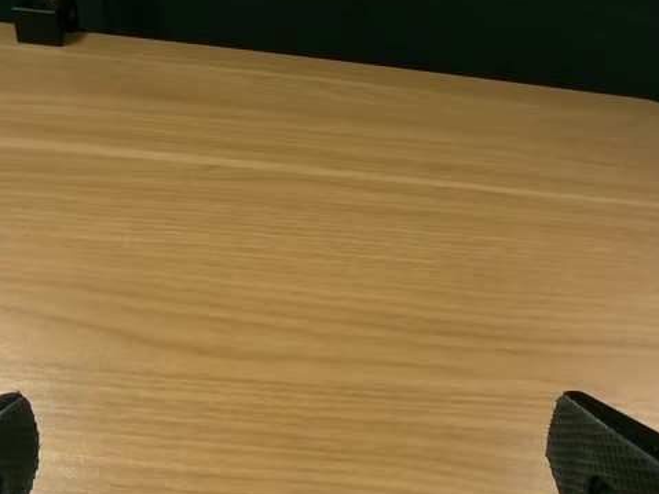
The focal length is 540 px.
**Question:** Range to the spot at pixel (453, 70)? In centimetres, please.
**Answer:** Depth: 68.7 centimetres.

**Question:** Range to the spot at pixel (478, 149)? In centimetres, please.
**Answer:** Depth: 48.5 centimetres.

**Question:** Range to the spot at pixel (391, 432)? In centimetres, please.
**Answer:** Depth: 25.5 centimetres.

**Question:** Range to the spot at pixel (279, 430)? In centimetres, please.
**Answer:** Depth: 24.5 centimetres.

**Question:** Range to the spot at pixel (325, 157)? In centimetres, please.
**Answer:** Depth: 43.3 centimetres.

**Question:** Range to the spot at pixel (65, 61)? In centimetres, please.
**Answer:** Depth: 49.1 centimetres.

